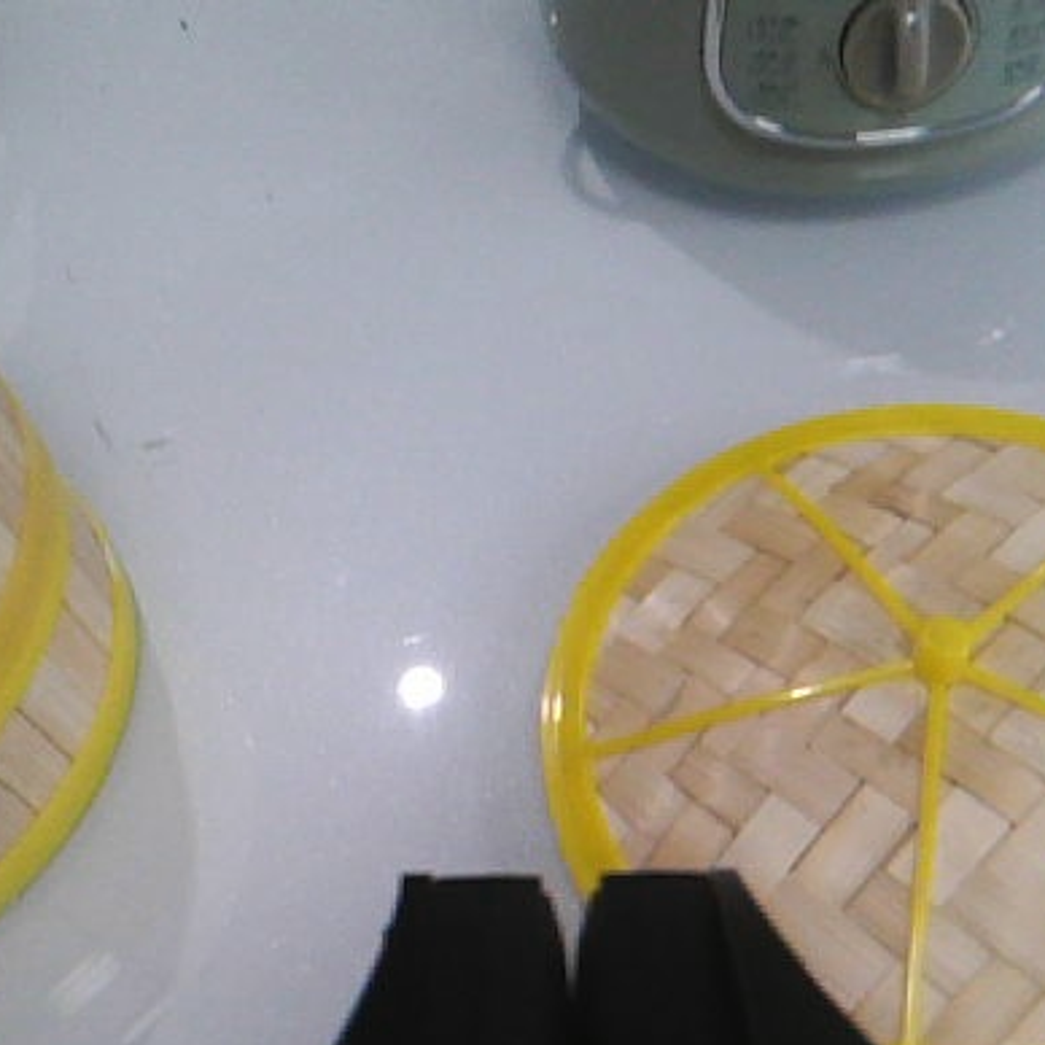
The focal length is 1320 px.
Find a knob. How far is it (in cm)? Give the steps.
Location: (903, 47)
Opposite edges: (841, 56), (970, 56)
Size in the image = 970 - 841 = 129 px
Real size ≈ 4.1 cm
Depth = focal length · real size / size in the image = 1320 · 4.1 / 129 = 42.0 cm
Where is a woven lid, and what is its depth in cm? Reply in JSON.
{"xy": [1005, 712], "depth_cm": 34.4}
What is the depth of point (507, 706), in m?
0.408
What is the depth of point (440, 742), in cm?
40.4
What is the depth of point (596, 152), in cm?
54.8
